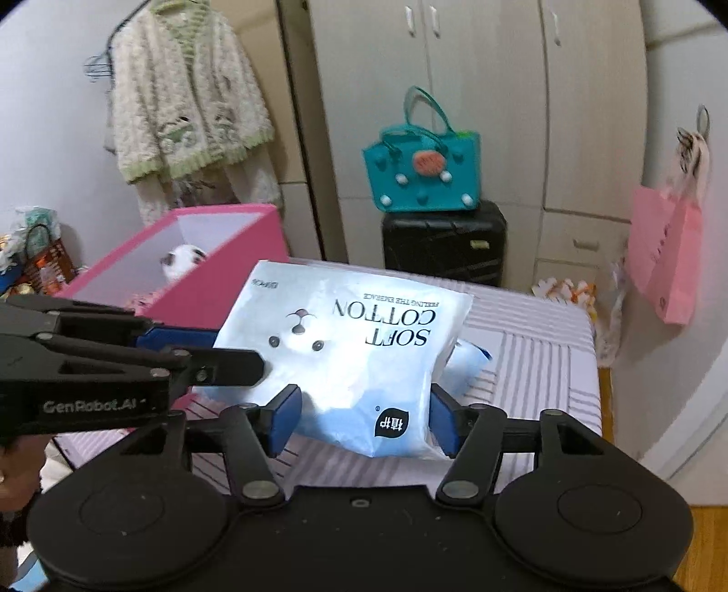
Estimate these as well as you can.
Is there a striped bed in this image? Return a boolean.
Answer:
True
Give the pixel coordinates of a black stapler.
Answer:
I don't see a black stapler.
